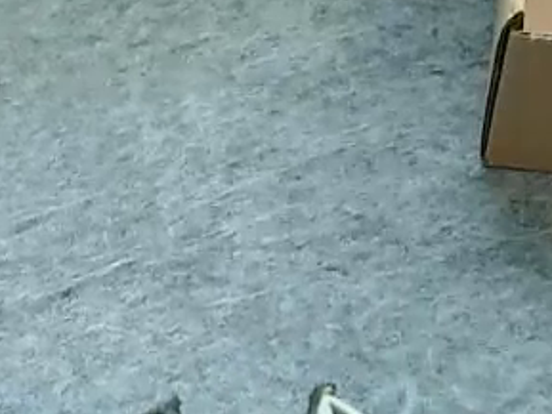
- viewer distance to point [125, 23]: 28 centimeters.
- distance to point [136, 193] minus distance to point [212, 409]: 4 centimeters.
- camera depth of point [484, 184]: 23 centimeters.
- estimated depth of point [467, 149]: 24 centimeters.
- depth to point [258, 298]: 22 centimeters.
- point [127, 151] range from camera: 25 centimeters.
